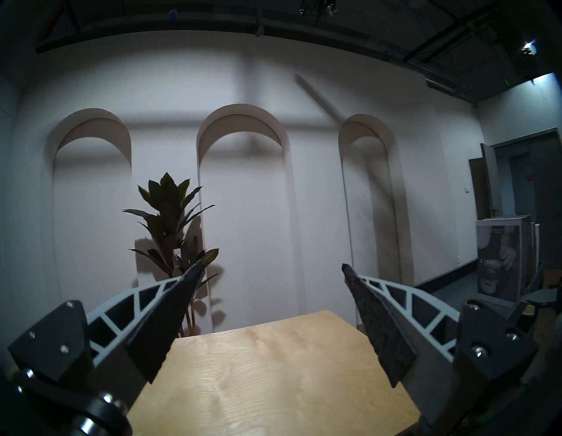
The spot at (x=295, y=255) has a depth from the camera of 194.7 cm.
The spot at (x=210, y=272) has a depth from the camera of 178.6 cm.
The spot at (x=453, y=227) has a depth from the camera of 239.3 cm.
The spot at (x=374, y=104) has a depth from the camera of 217.2 cm.
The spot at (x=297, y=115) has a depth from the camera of 190.1 cm.
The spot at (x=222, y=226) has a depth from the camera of 183.9 cm.
